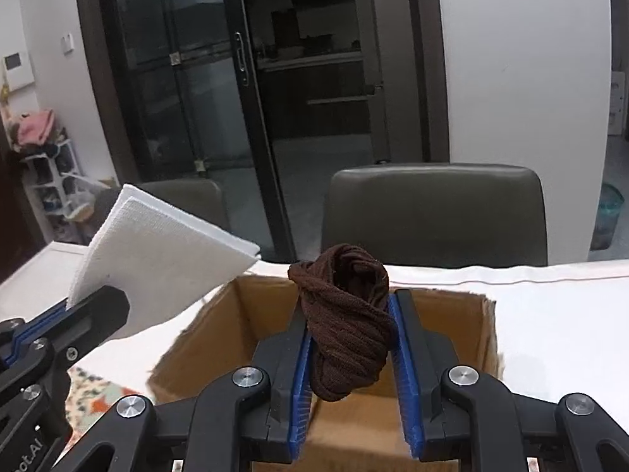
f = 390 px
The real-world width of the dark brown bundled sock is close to 22 mm.
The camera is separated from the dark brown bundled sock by 101 mm.
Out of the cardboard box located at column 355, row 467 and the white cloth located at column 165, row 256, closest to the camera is the white cloth.
